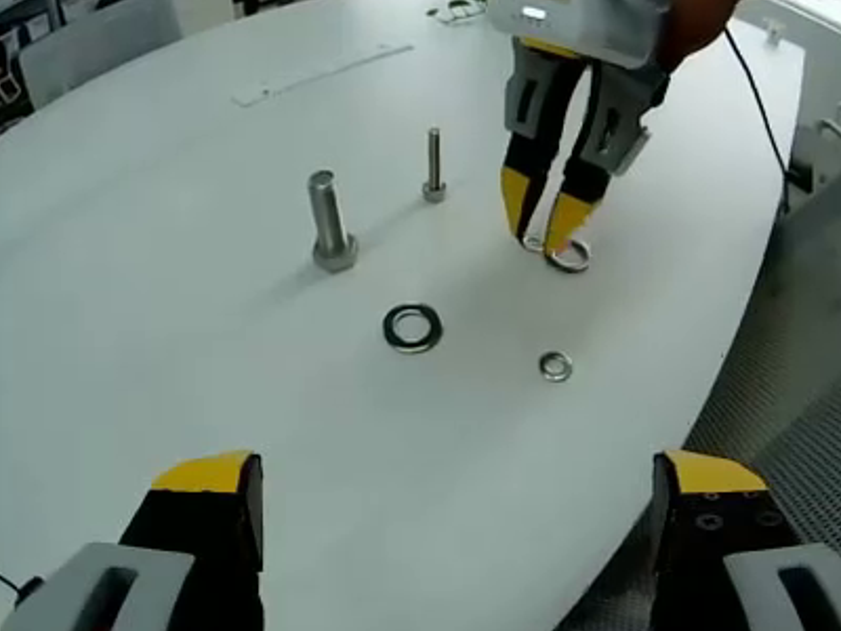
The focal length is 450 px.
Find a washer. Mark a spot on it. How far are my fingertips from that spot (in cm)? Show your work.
Where the fingertips would meet: pixel (456, 475), depth: about 11.6 cm
Washer: pixel (404, 310), depth: about 26.9 cm
Ahead = object depth - fingertip depth = 26.9 - 11.6 = 15.3 cm
Right of the fingertips: about -2.7 cm
Down from the fingertips: about -3.2 cm
Distance = sqrt(ahead^2 + right^2 + down^2) = sqrt(15.3^2 + (-2.7)^2 + (-3.2)^2) = 15.9 cm
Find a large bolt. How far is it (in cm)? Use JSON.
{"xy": [333, 251], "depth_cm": 28.5}
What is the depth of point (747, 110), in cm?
57.3
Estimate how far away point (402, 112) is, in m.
0.470
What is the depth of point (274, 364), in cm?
23.8
